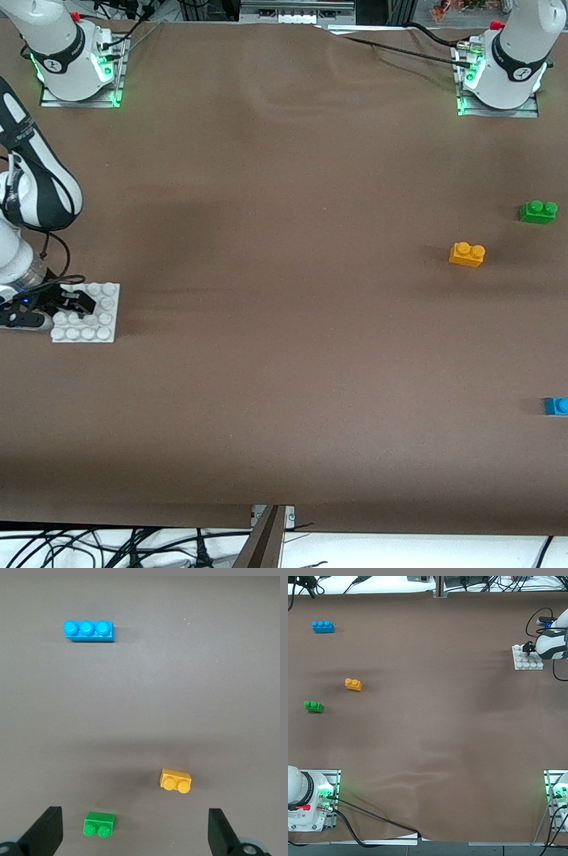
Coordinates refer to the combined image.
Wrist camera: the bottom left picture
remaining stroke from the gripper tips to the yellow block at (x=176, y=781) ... 35.4 cm
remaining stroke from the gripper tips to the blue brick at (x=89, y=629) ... 33.3 cm
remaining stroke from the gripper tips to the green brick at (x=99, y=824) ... 35.2 cm
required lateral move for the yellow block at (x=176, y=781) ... right
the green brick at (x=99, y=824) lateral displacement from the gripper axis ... left 10.4 cm
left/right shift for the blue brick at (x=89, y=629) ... left 11.2 cm
